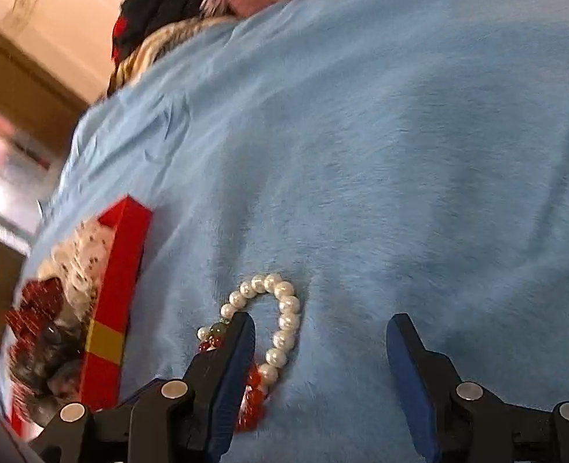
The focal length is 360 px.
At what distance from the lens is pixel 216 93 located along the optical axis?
1.175 ft

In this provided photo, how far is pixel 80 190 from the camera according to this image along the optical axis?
57.8 cm

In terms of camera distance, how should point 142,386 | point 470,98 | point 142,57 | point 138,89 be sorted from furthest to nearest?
point 142,57 → point 138,89 → point 142,386 → point 470,98

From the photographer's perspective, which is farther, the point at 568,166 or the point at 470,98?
the point at 470,98

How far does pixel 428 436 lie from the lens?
0.214 feet

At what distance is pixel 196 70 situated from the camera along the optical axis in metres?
0.488

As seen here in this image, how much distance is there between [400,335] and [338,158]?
125 mm

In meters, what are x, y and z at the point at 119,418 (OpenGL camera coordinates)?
(-0.042, -0.046, -0.072)

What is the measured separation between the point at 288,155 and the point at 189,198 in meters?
0.100

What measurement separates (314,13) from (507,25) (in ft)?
0.761

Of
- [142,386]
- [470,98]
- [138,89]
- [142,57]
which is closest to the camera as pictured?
[470,98]

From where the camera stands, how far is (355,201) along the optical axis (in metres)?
0.180

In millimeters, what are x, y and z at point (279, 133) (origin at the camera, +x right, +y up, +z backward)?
(-4, 70, -247)

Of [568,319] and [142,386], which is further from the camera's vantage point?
[142,386]

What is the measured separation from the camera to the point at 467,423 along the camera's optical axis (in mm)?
64

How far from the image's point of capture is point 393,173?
0.171 m

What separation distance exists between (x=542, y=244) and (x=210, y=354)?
0.403ft

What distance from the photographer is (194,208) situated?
0.270 m

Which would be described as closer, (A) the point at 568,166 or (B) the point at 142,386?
(A) the point at 568,166

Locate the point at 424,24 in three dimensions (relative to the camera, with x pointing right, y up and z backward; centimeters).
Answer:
(9.5, 14.6, -20.6)

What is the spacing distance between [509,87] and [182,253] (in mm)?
238

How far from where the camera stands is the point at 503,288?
11.2 cm
